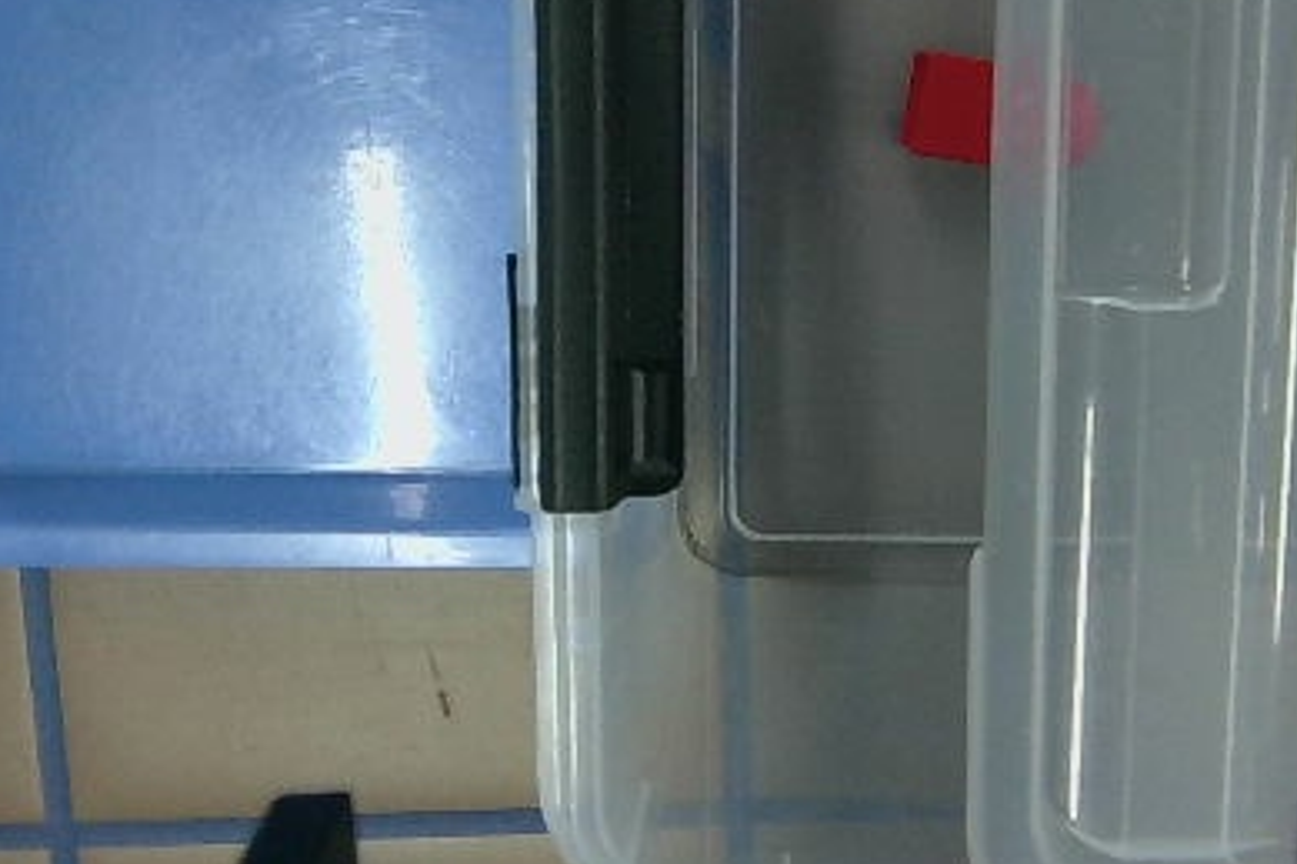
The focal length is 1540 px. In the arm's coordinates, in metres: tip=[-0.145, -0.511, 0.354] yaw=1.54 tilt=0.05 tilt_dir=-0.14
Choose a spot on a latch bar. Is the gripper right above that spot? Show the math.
Latch bar: pixel (601, 78)
Where the gripper would land: (762, 263)
Offset right in the picture ~ -0.038 m
Offset up in the picture ~ 0.068 m
Picture right, in the arm's axes = (cos(yaw), sin(yaw)) = (cos(1.54), sin(1.54)) = (0.031, 1.000)
Picture up, in the arm's axes = (-sin(yaw), cos(yaw)) = (-1.000, 0.031)
Move = offset right * picture right + offset up * picture up = -0.038 * (0.031, 1.000) + 0.068 * (-1.000, 0.031) = (-0.069, -0.036) m
Target = tip + move = (-0.145, -0.511) + (-0.069, -0.036) = (-0.214, -0.547) m
Distance to move = sqrt((-0.069)**2 + (-0.036)**2) = 0.078 m
Lined up (within 0.02 m)? 0.078 >= 0.02, so no
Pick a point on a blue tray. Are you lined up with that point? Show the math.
Blue tray: pixel (148, 45)
Where the gripper would land: (762, 263)
Offset right in the picture ~ -0.197 m
Offset up in the picture ~ 0.073 m
Picture right, in the arm's axes = (cos(yaw), sin(yaw)) = (cos(1.54), sin(1.54)) = (0.031, 1.000)
Picture up, in the arm's axes = (-sin(yaw), cos(yaw)) = (-1.000, 0.031)
Move = offset right * picture right + offset up * picture up = -0.197 * (0.031, 1.000) + 0.073 * (-1.000, 0.031) = (-0.079, -0.195) m
Target = tip + move = (-0.145, -0.511) + (-0.079, -0.195) = (-0.224, -0.706) m
Distance to move = sqrt((-0.079)**2 + (-0.195)**2) = 0.210 m
Lined up (within 0.02 m)? 0.210 >= 0.02, so no
